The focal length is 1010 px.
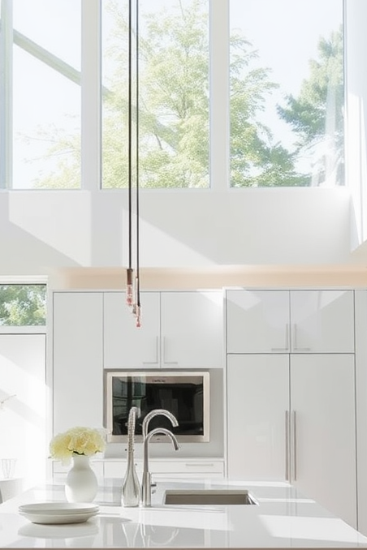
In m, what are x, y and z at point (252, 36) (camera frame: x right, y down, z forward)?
(0.60, -2.11, 9.12)

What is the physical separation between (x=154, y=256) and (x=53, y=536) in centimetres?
542

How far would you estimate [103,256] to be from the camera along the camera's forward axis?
8.67 metres

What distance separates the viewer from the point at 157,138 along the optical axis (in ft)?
29.5

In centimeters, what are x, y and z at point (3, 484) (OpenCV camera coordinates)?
(-142, 166, 791)

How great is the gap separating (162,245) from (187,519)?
5.04 metres

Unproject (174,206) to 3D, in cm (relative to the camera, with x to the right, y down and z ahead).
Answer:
(-7, -59, 875)

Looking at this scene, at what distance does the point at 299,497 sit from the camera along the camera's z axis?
4614 mm

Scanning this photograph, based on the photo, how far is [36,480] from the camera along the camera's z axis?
8572 mm

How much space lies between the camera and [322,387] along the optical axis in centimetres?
831

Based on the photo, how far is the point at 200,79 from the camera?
29.8 ft

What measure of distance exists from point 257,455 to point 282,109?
306cm

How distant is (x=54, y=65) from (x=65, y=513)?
6125 millimetres

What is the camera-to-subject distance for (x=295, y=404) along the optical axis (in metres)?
8.30

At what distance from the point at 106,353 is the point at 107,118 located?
214 cm

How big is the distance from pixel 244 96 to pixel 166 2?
1.11 meters

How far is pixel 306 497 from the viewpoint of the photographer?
4.62 meters

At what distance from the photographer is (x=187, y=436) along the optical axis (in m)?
8.31
